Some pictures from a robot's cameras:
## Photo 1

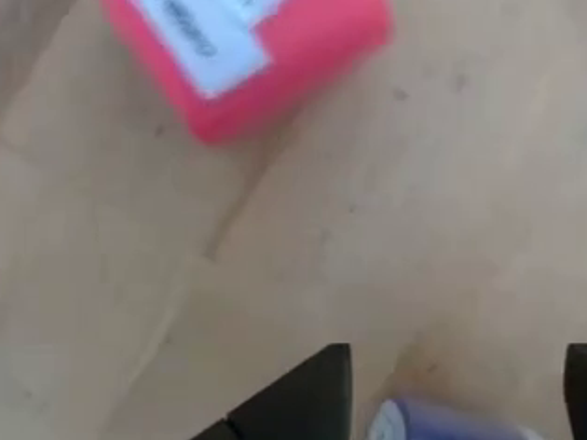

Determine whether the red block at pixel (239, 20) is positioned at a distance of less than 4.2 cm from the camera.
no
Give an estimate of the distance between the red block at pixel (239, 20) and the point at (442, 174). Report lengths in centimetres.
About 5.9 cm.
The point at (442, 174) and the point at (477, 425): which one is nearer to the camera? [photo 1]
That's the point at (477, 425).
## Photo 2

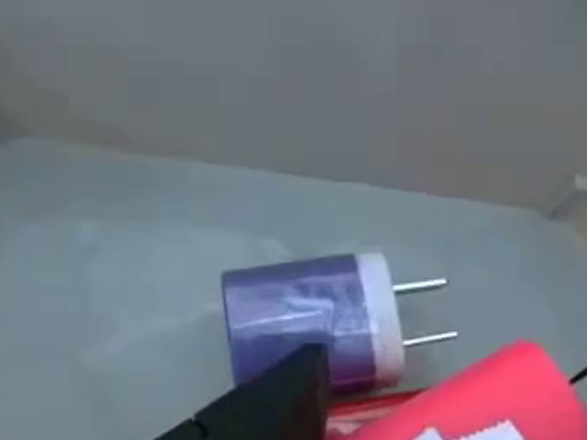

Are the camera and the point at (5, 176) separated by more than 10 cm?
yes
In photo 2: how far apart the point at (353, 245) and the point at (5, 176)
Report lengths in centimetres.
8.2 cm or so.
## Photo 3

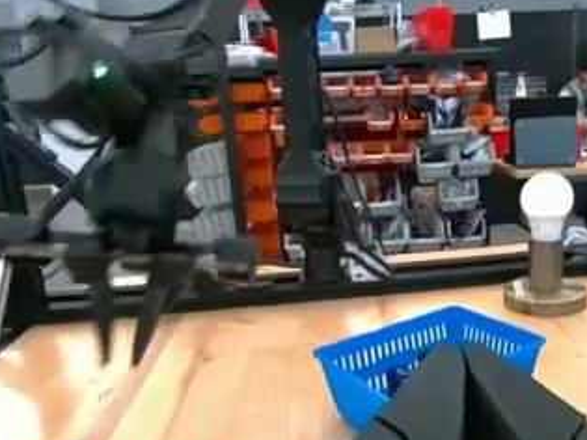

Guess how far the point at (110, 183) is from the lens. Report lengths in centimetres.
Approximately 43.4 cm.
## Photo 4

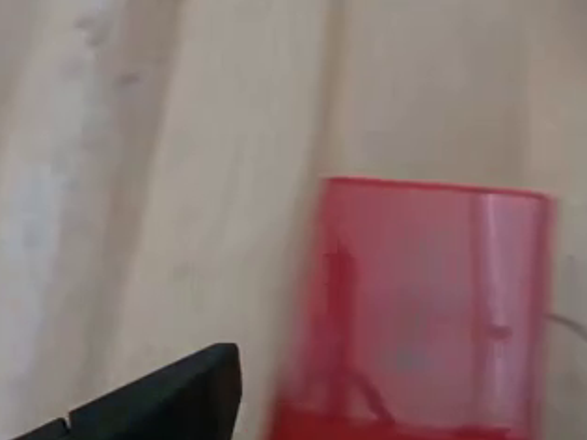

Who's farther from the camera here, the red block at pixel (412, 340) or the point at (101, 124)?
The point at (101, 124), it's more distant.
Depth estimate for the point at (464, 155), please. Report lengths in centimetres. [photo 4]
Maybe 13.5 cm.
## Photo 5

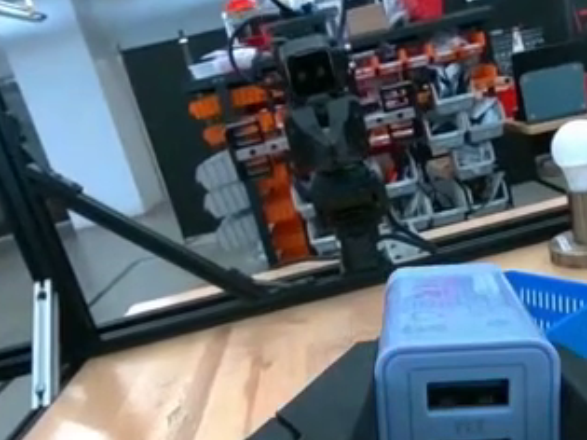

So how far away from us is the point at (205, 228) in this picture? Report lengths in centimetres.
Roughly 397.1 cm.
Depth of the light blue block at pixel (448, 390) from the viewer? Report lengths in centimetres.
Somewhere near 8.1 cm.
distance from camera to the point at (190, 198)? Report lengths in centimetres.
Close to 401.0 cm.
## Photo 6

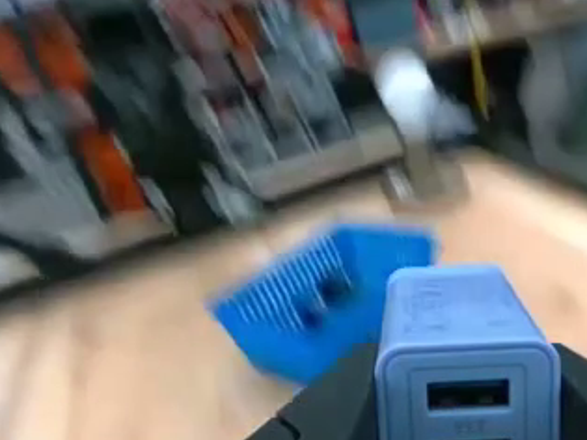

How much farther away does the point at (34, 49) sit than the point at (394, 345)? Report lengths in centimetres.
By about 222.2 cm.
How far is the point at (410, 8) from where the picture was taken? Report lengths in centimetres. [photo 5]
The camera is 220.5 cm from the point at (410, 8).
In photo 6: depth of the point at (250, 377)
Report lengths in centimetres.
Its depth is about 46.0 cm.
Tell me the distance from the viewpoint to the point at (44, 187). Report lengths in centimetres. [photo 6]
That's 271.2 cm.
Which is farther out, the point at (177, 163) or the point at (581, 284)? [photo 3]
Farther: the point at (581, 284)
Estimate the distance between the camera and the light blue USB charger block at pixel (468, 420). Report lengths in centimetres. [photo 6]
I'd say 8.0 cm.
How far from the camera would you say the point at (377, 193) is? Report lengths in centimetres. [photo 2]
Looks like 15.7 cm.
